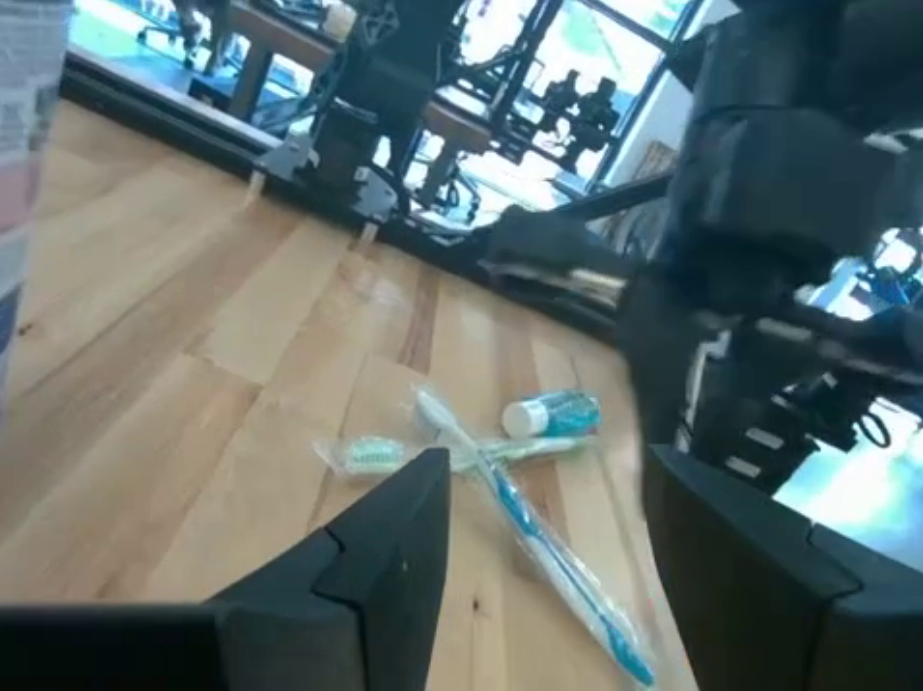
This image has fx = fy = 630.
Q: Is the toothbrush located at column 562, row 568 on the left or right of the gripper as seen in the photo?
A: right
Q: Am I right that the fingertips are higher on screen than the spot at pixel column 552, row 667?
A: yes
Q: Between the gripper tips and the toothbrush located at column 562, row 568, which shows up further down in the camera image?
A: the toothbrush located at column 562, row 568
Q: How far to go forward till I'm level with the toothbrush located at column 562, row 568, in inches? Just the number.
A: 6.2
